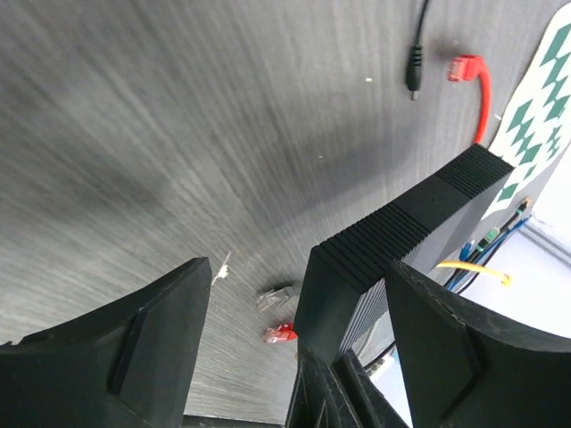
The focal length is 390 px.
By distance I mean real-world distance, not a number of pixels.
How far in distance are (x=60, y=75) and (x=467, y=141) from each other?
0.319 metres

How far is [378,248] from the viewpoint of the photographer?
0.161 meters

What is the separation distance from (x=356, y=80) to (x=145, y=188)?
0.109 meters

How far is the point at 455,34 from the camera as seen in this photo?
21.3 centimetres

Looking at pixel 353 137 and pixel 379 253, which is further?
pixel 353 137

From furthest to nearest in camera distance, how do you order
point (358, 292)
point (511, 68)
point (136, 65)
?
point (511, 68) → point (358, 292) → point (136, 65)

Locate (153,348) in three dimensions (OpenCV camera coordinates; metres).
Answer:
(-0.030, 0.031, 0.089)

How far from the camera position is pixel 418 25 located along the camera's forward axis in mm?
185

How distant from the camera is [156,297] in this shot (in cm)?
9.8

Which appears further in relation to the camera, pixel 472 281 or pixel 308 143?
pixel 472 281

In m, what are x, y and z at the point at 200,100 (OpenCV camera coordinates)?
(-0.030, -0.040, 0.137)

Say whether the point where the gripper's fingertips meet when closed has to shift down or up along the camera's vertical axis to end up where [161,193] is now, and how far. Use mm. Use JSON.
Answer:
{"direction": "up", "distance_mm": 27}

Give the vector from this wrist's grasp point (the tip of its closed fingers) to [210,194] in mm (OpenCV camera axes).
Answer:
(-37, -27, 21)

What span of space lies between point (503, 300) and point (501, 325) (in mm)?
991

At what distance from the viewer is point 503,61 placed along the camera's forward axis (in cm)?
27.7

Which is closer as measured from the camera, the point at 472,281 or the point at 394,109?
the point at 394,109

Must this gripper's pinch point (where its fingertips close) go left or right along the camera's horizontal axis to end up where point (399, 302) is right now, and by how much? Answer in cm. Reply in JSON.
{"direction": "right", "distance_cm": 3.1}

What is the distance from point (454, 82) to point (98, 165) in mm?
223

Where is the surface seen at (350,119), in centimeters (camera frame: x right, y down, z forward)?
(3.4, -4.9, 20.1)

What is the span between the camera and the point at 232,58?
0.440 ft

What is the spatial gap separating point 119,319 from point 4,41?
0.071 metres

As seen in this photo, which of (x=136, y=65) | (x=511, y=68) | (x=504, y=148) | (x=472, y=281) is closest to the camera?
(x=136, y=65)

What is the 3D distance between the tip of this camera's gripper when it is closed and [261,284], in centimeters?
11.1

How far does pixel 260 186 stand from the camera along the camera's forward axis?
189 mm

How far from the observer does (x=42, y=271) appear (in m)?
0.141

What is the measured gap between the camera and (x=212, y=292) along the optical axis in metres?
0.223

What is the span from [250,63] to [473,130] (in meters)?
0.255
